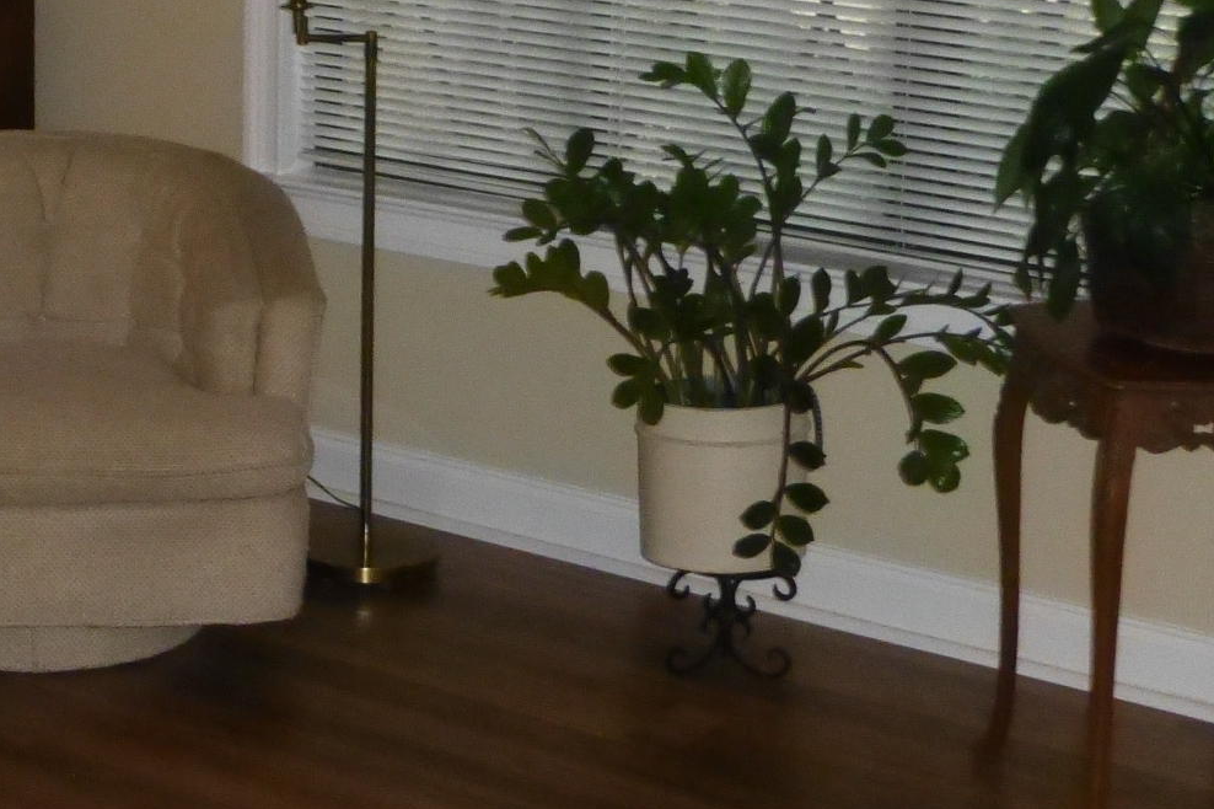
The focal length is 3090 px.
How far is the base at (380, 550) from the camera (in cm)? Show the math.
Opposite edges: (309, 539), (435, 567)
True size: about 22.3 cm
Size in pixels = sqrt((435 - 309)^2 + (567 - 539)^2) = 129 px
Depth = focal length * true size / size in pixels = 3090 * 22.3 / 129 = 534.2 cm
